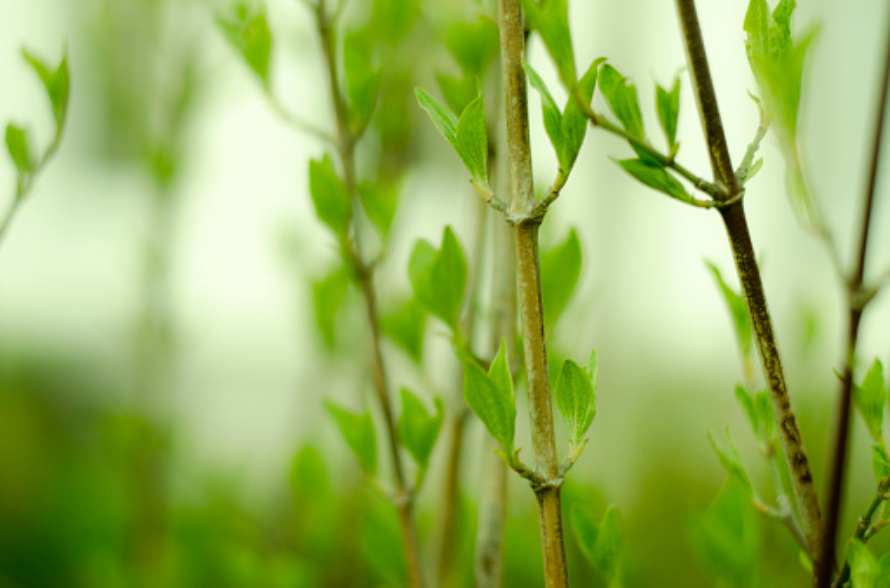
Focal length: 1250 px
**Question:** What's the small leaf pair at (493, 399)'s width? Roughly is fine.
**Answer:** 1 cm.

